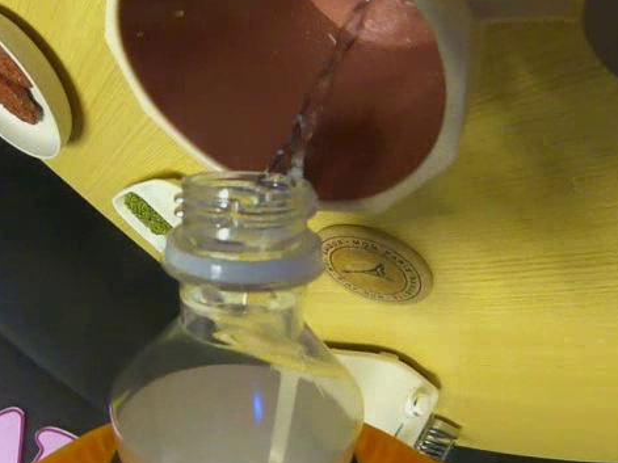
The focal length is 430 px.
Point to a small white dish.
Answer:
(45,131)

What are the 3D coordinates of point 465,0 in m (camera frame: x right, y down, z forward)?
(0.038, -0.059, 0.080)

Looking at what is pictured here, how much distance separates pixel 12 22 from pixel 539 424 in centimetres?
82.2

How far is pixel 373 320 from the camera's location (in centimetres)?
44.7

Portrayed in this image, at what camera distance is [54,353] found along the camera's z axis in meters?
0.545

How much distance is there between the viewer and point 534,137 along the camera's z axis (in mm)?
193

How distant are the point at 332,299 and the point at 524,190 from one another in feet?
0.873

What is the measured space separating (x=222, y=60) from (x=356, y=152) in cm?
5.9

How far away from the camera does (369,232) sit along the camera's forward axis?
0.317 m

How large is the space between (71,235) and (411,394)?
550 mm

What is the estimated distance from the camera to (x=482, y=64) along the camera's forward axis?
175mm

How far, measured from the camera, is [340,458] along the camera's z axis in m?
0.088

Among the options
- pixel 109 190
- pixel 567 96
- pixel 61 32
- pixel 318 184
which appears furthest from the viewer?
pixel 109 190

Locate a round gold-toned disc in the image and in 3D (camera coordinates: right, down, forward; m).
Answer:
[375, 264], at (0.054, 0.030, 0.342)

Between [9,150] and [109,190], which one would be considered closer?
[109,190]

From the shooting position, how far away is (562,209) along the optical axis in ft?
0.720

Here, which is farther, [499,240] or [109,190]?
[109,190]

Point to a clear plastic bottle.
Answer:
[235, 413]

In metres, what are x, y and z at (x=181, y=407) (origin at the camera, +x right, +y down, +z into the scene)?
(-0.025, 0.042, 0.080)

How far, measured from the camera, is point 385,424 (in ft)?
1.235
